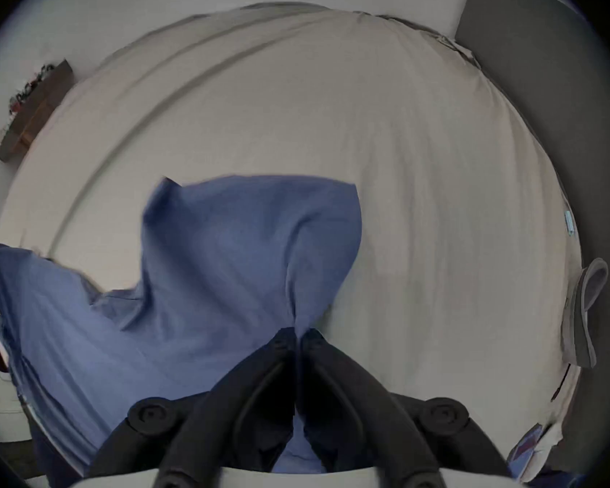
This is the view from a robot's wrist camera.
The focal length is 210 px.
1. Now find how far point (162, 391) is from point (283, 227). Report lengths in inches.
About 6.3 inches.
2. How far is point (271, 166) from me, looking through this camera, in inches?
About 6.4 inches.
3. What's the camera's distance to point (283, 227), in inches?
About 5.3 inches.
4. Depth reading at point (162, 391), in inches?
About 4.2 inches.
